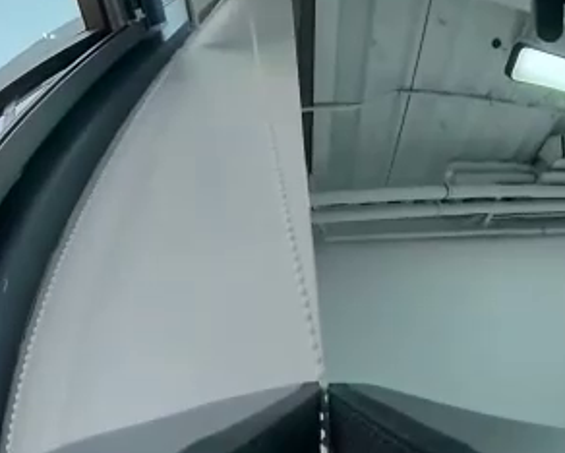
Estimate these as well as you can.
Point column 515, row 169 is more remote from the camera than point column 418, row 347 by 0.23 metres.
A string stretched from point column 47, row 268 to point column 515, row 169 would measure 2.44 metres.
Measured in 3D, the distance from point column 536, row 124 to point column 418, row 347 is 1.68 metres.
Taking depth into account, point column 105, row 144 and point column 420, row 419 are 0.37 metres apart.
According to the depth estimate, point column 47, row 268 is 0.21 metres from the camera.
